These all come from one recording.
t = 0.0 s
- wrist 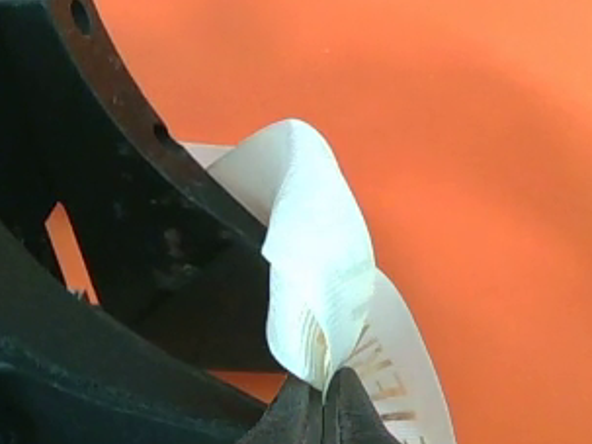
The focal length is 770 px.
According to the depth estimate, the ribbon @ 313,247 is 14.0 cm from the camera.
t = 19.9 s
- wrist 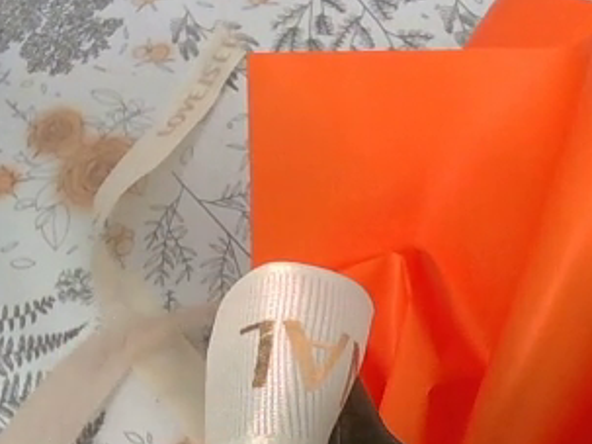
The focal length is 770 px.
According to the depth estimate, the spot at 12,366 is 33.1 cm from the camera.
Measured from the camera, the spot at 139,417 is 30.3 cm away.
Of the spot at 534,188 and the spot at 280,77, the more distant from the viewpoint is the spot at 280,77.
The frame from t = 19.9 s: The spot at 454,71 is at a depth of 25.6 cm.
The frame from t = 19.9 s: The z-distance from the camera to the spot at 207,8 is 42.7 cm.
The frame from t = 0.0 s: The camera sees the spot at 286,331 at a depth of 13.4 cm.
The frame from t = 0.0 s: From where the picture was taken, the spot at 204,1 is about 24.5 cm away.
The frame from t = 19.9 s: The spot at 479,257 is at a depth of 24.5 cm.
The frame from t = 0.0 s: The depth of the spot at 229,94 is 23.7 cm.
